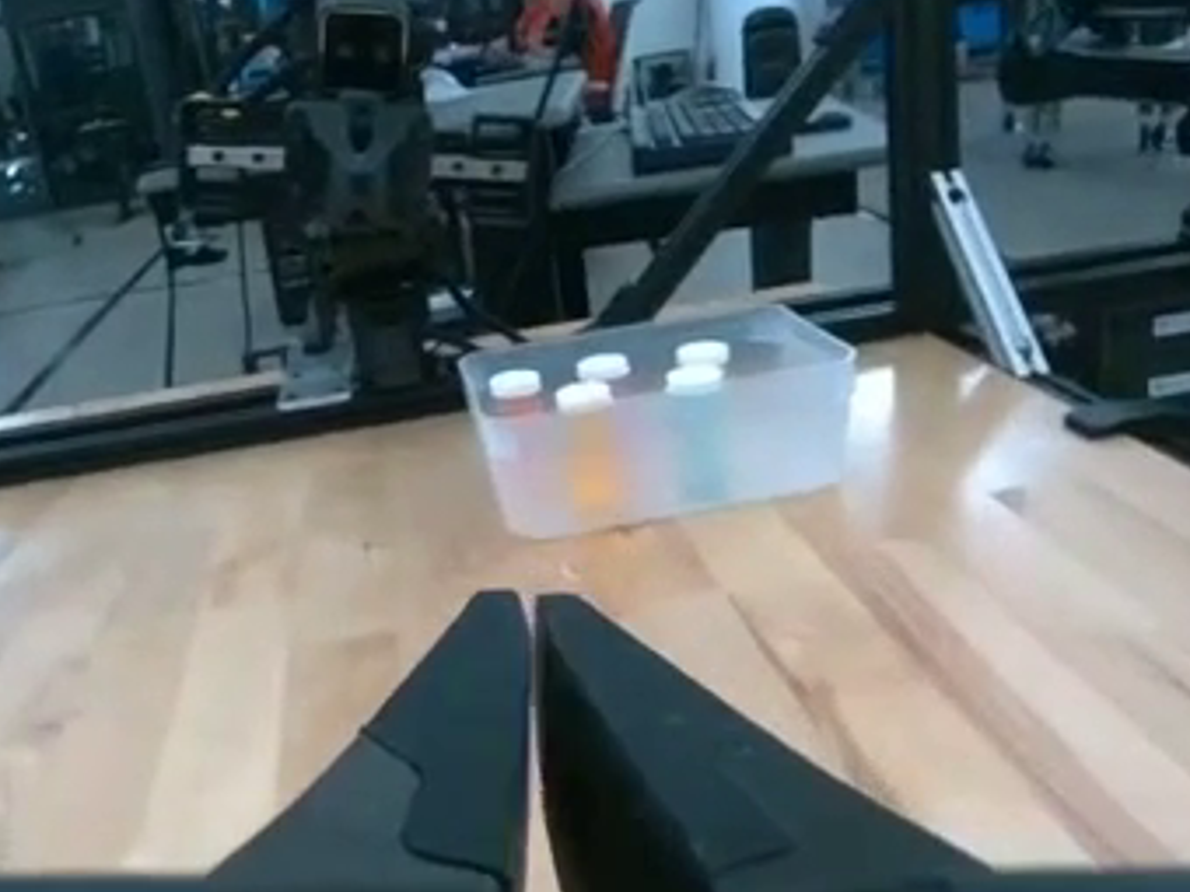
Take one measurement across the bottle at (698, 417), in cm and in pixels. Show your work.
Actual size ~ 6.8 cm
Edges: (693, 364), (707, 503)
Apparent size = sqrt((707 - 693)**2 + (503 - 364)**2) = 140 px
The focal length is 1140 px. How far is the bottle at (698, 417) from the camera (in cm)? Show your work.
Distance from the camera = focal length * actual size / apparent size = 1140 * 6.8 / 140 = 55.4 cm
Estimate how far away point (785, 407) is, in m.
0.535
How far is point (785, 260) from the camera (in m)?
1.152
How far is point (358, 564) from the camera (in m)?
0.562
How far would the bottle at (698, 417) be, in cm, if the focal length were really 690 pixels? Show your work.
Distance from the camera = focal length * actual size / apparent size = 690 * 6.8 / 140 = 33.5 cm
